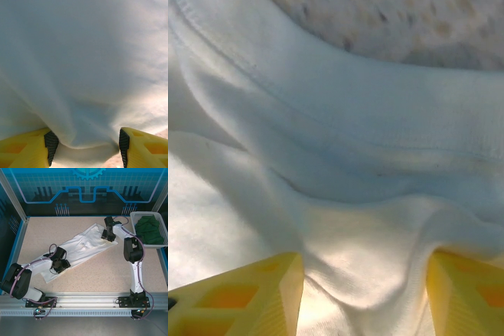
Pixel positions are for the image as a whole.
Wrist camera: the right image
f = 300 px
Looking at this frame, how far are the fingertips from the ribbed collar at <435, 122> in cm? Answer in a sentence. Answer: The distance separating the ribbed collar at <435, 122> from the fingertips is 4.9 cm.
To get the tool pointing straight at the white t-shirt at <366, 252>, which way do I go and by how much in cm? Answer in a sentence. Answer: Before approaching the white t-shirt at <366, 252>, the arm must first move 0.1 cm to the right and 0.5 cm up.
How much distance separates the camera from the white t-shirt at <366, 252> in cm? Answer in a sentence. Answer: The camera is separated from the white t-shirt at <366, 252> by 9.2 cm.
